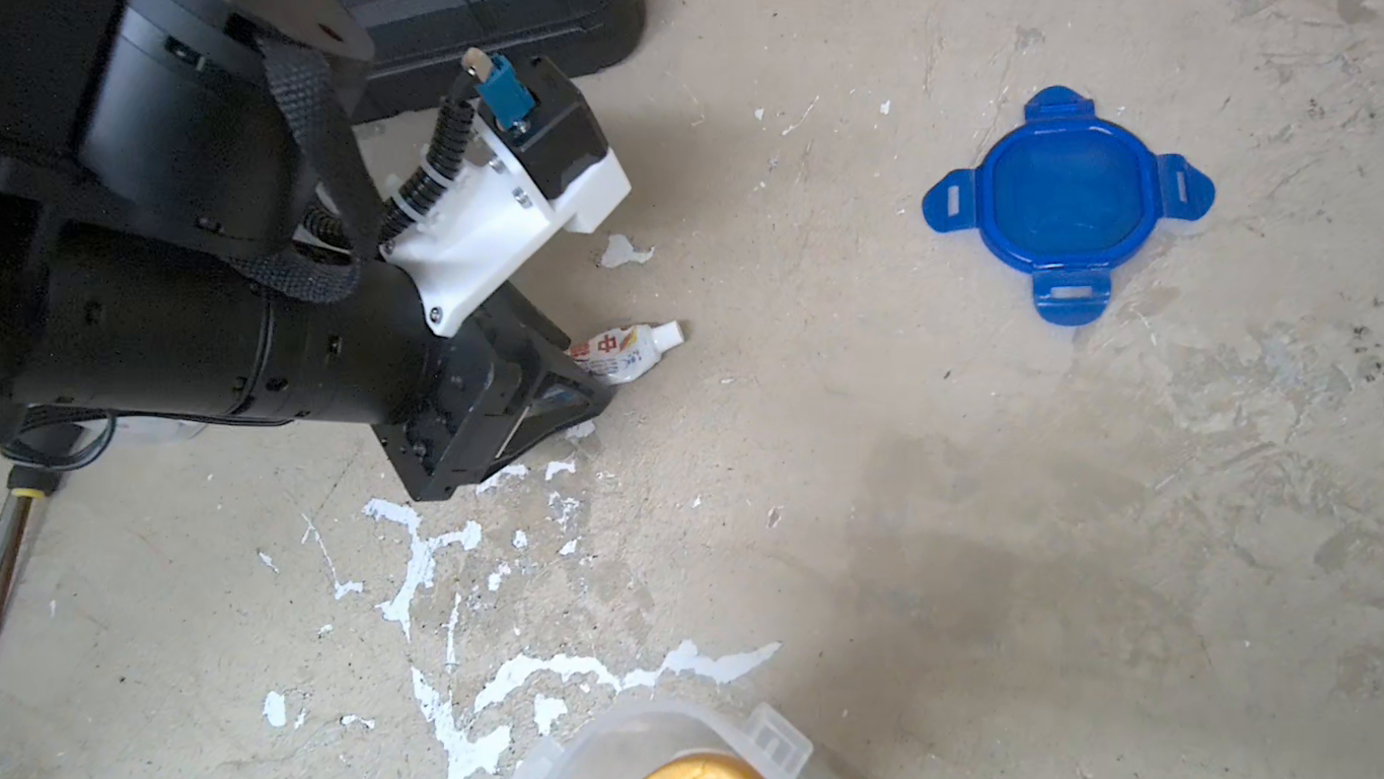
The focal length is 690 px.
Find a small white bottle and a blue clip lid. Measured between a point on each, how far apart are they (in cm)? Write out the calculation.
Small white bottle: pixel (623, 352), depth ≈ 35.5 cm
Blue clip lid: pixel (1069, 192), depth ≈ 33.3 cm
Offset across the image ≈ 23.2 cm
Depth offset = 35.5 − 33.3 = 2.2 cm
Total distance = √(offset across the image² + depth offset²) = √(23.2² + 2.2²) = 23.3 cm
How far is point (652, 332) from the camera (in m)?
0.351
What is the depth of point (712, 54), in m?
0.417
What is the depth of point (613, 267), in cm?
37.8
